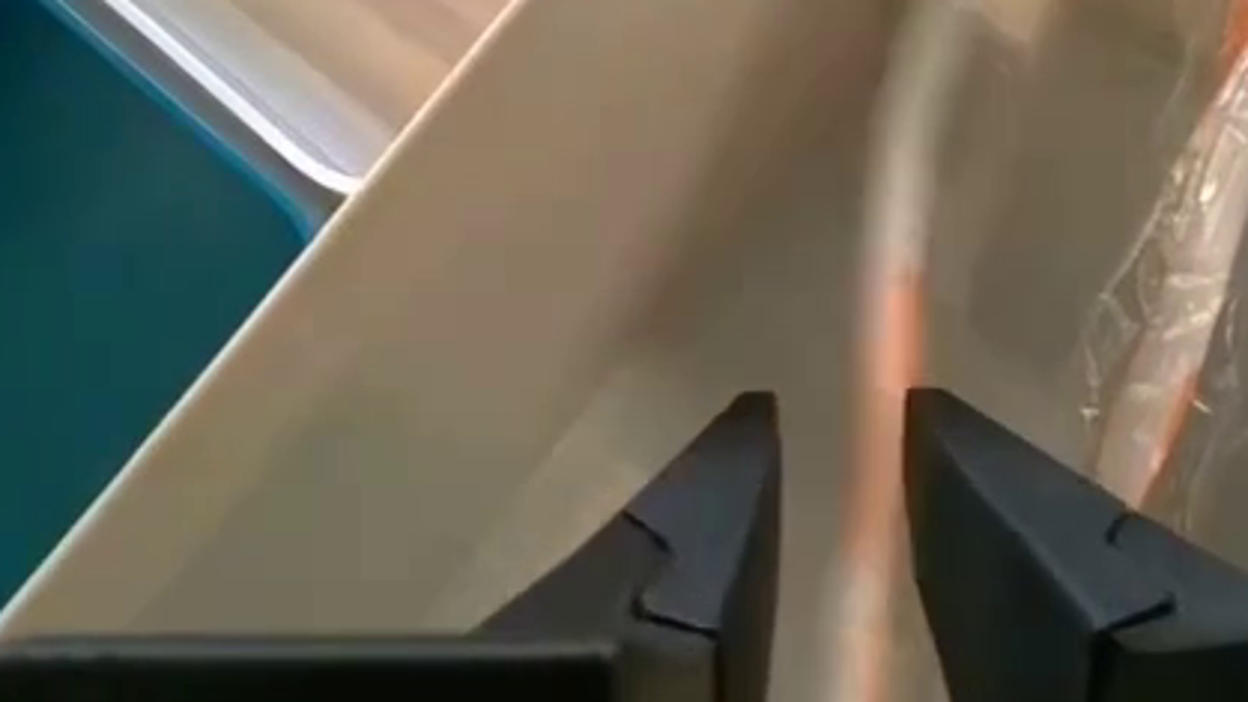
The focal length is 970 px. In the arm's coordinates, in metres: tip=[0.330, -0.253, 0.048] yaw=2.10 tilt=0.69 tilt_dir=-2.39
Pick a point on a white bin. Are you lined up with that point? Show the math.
White bin: at (685, 168)
Where the gripper would land, going straight down: (885, 465)
Error right in the image ≈ -0.025 m
Error up in the image ≈ 0.040 m
Image right, in the arm's axes = (cos(yaw), sin(yaw)) = (cos(2.10), sin(2.10)) = (-0.505, 0.863)
Image up, in the arm's axes = (-sin(yaw), cos(yaw)) = (-0.863, -0.505)
Move = error right * image right + error up * image up = -0.025 * (-0.505, 0.863) + 0.040 * (-0.863, -0.505) = (-0.022, -0.042) m
Goal = tip + move = (0.330, -0.253) + (-0.022, -0.042) = (0.308, -0.295) m
Distance to move = sqrt((-0.022)^2 + (-0.042)^2) = 0.047 m
Lined up (within 0.02 m)? 0.047 >= 0.02, so no
